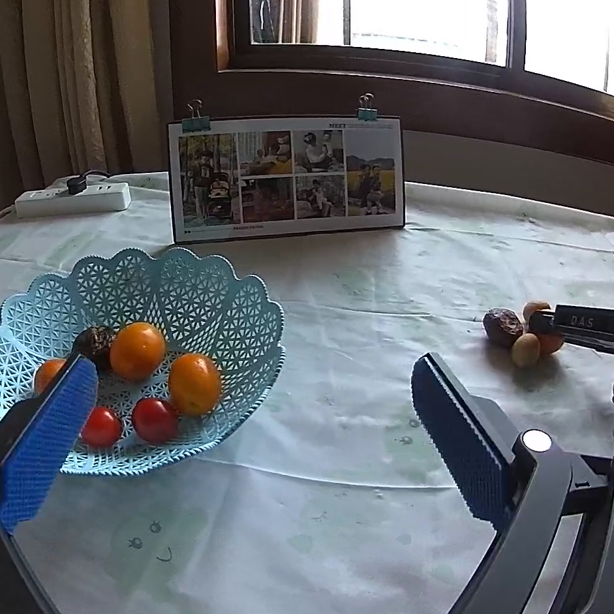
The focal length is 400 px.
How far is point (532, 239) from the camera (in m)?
0.463
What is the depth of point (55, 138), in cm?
82.9
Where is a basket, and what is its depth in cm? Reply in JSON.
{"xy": [190, 303], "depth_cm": 32.9}
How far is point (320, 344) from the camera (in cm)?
31.6
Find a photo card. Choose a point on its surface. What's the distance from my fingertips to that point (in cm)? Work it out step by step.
Where the fingertips would meet: at (250, 351), depth ~ 13.1 cm
Photo card: at (288, 179), depth ~ 47.6 cm
Ahead = object depth - fingertip depth = 47.6 - 13.1 = 34.5 cm
Right of the fingertips ~ 4.5 cm
Down from the fingertips ~ -11.6 cm
Straight-line distance = sqrt(ahead**2 + right**2 + down**2) = sqrt(34.5**2 + 4.5**2 + (-11.6)**2) = 36.7 cm
